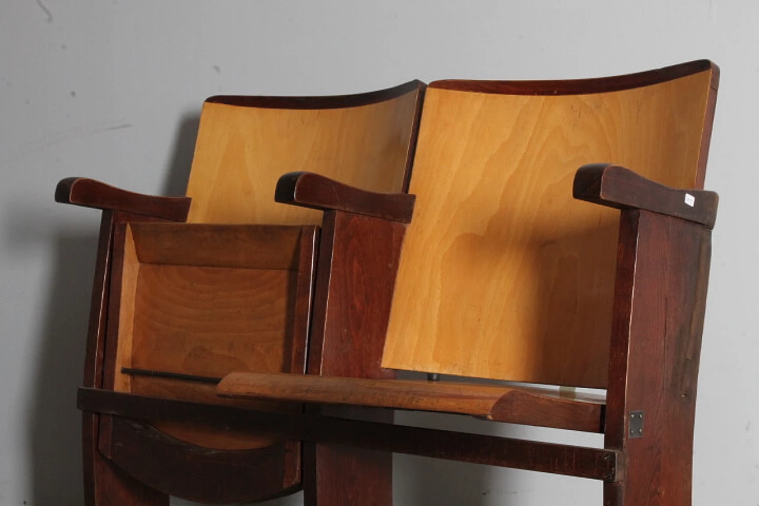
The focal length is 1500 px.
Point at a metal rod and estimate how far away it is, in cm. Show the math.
Pixel: (170, 375)
Edge pixels: (121, 370), (220, 381)
Size in pixels = √((220 - 121)² + (381 - 370)²) = 100 px
Actual size ≈ 20.0 cm
Distance = focal length × actual size / size in pixels = 1500 × 20.0 / 100 = 300.0 cm
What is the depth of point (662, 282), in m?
2.597
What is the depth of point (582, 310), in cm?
282.0
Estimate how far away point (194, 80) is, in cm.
379.2
